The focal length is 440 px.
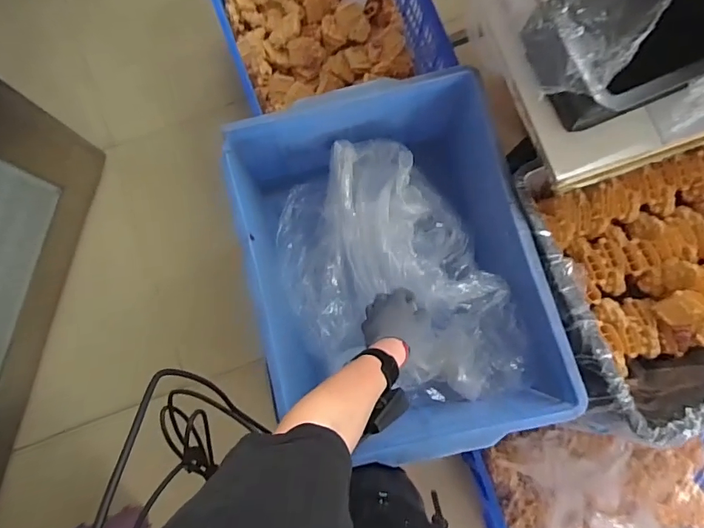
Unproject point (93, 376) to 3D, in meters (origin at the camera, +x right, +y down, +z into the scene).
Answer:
(-0.799, 0.347, 1.303)

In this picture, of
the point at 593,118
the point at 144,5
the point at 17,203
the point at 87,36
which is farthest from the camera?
the point at 144,5

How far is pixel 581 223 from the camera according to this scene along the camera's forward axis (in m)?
0.81

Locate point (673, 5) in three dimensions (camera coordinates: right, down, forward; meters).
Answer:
(0.313, -0.253, 0.461)

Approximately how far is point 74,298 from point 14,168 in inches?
16.56

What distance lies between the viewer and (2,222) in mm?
920

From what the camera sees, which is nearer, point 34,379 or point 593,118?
point 593,118

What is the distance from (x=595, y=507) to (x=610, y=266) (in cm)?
59.4

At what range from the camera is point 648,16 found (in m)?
0.47

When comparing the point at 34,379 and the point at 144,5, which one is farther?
the point at 144,5

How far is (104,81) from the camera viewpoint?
49.21 inches

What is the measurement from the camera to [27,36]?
1173 mm

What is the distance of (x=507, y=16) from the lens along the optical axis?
0.59 metres

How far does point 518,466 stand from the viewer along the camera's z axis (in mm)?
1047

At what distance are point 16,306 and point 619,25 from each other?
1.28 metres

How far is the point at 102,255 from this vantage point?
124.4 cm

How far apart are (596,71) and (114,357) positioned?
1419 mm

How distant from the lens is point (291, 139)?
0.72 metres

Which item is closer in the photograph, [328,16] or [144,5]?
[328,16]

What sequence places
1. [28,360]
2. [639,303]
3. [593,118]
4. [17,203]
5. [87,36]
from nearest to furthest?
[593,118] < [639,303] < [17,203] < [28,360] < [87,36]

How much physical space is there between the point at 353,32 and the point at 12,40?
37.32 inches

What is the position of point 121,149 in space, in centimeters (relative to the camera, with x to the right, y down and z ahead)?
(-67.1, -33.2, 123.2)

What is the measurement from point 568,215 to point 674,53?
1.131ft
